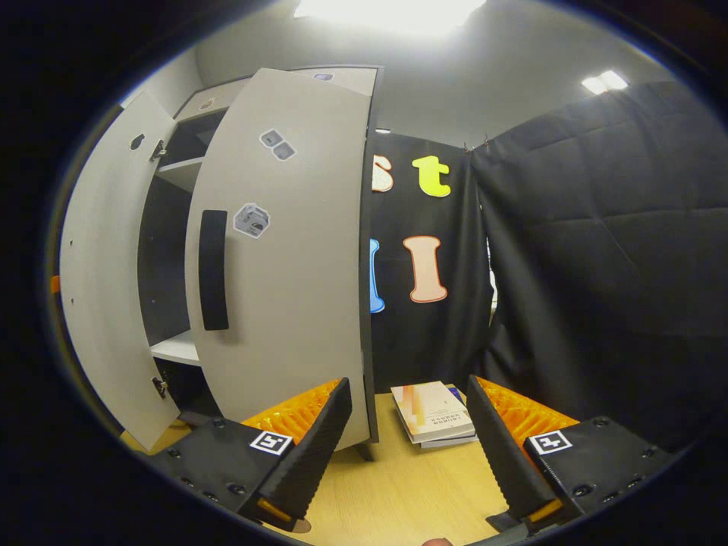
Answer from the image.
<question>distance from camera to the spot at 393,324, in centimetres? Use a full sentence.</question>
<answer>From the viewpoint of this photo, the spot at 393,324 is 83.2 centimetres away.</answer>
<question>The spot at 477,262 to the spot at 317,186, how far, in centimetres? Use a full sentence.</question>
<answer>The actual distance between the spot at 477,262 and the spot at 317,186 is close to 82.2 centimetres.</answer>
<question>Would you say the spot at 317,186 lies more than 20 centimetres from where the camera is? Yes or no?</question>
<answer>Yes.</answer>
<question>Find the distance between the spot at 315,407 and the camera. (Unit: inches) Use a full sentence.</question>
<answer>The spot at 315,407 is at a depth of 4.3 inches.</answer>
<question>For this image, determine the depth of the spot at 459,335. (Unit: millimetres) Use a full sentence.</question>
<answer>The spot at 459,335 sits 885 millimetres from the camera.</answer>
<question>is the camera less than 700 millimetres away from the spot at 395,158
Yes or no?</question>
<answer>No.</answer>
